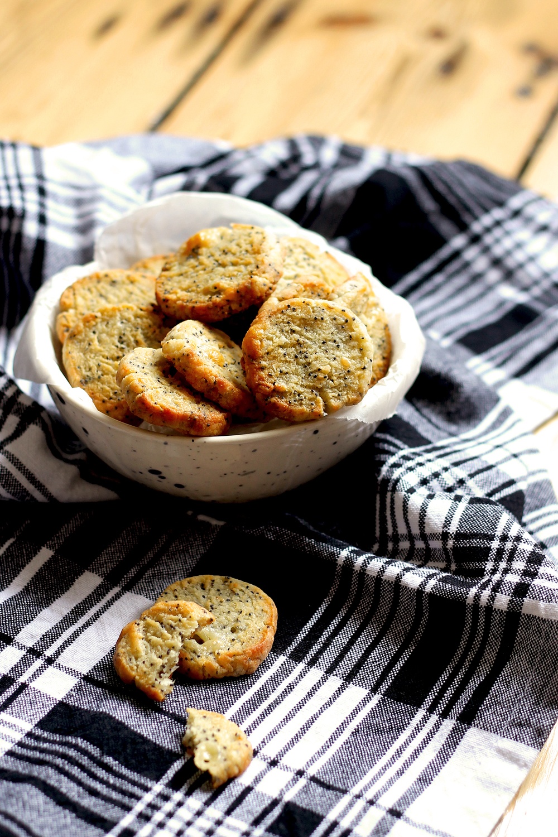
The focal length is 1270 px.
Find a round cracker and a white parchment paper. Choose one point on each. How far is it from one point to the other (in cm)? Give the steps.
Round cracker: at (306, 359), depth ≈ 46.0 cm
White parchment paper: at (164, 239), depth ≈ 55.5 cm
Offset across the image ≈ 8.3 cm
Depth offset = 55.5 − 46.0 = 9.5 cm
Distance = √(offset across the image² + depth offset²) = √(8.3² + 9.5²) = 12.6 cm
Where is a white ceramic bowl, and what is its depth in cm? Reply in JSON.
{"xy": [232, 450], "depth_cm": 46.0}
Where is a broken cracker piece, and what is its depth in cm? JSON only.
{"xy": [217, 745], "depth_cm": 42.5}
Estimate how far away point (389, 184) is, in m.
0.641
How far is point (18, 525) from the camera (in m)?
0.501
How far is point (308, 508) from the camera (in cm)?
51.4
